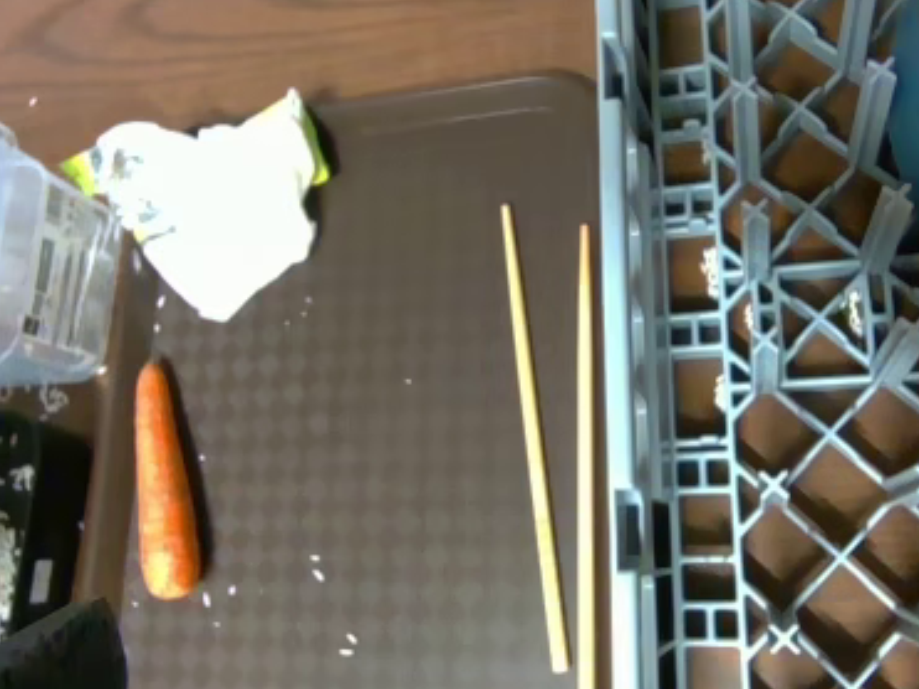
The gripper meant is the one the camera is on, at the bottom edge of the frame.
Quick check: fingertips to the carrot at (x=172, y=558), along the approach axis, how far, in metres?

Around 0.269 m forward.

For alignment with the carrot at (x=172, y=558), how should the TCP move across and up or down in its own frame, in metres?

The gripper should go 0.202 m left and 0.194 m down.

